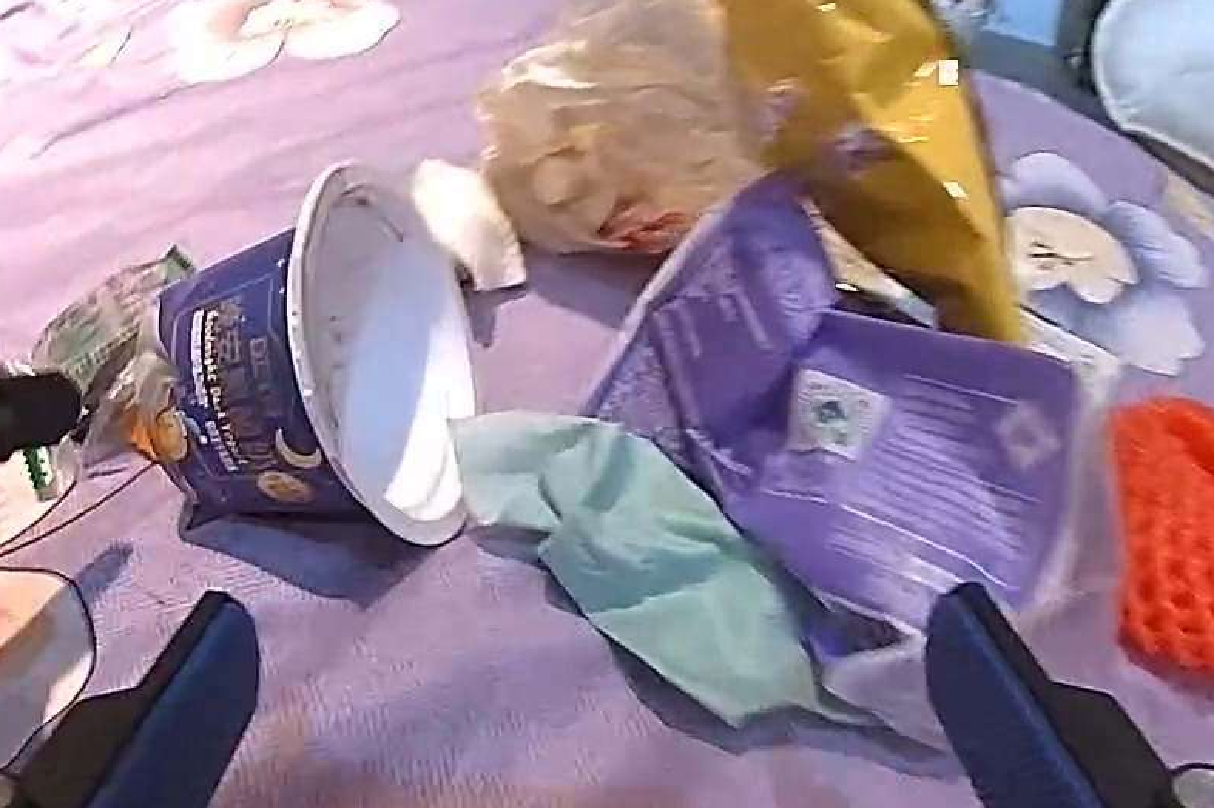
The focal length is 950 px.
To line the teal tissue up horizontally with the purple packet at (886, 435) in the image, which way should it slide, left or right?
right
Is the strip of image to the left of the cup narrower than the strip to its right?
yes
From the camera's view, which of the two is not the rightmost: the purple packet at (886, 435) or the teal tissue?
the teal tissue
